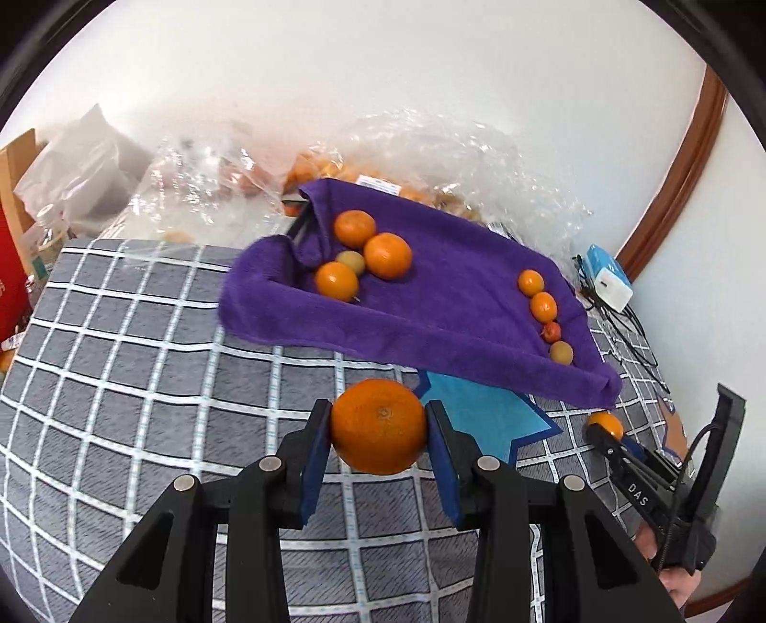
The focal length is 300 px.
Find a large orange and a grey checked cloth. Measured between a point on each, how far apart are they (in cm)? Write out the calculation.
Large orange: at (354, 228), depth ≈ 26.5 cm
Grey checked cloth: at (129, 390), depth ≈ 13.6 cm
Gap in the image plane ≈ 19.3 cm
Depth gap = 26.5 − 13.6 = 12.9 cm
Straight-line distance = √(gap in the image plane² + depth gap²) = √(19.3² + 12.9²) = 23.2 cm
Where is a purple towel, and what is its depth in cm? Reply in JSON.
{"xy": [458, 317], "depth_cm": 26.1}
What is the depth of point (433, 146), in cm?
35.5
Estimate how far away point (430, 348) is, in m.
0.199
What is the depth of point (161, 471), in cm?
11.6
